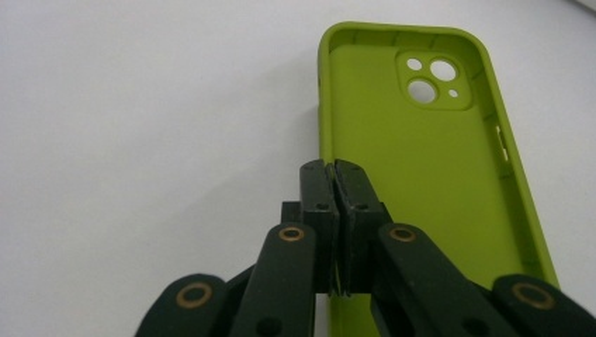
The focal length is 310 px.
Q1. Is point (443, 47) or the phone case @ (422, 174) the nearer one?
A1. Closer: the phone case @ (422, 174)

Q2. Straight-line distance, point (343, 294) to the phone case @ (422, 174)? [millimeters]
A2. Roughly 49 millimeters in a straight line.

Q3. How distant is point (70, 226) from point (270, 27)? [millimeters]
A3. That's roughly 156 millimeters.

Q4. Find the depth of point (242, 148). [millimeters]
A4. 157 millimeters.

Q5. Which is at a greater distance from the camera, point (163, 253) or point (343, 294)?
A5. point (163, 253)

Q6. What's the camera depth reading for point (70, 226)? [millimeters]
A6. Roughly 137 millimeters.

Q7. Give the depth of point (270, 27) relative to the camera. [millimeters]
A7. Point (270, 27) sits about 194 millimeters away.

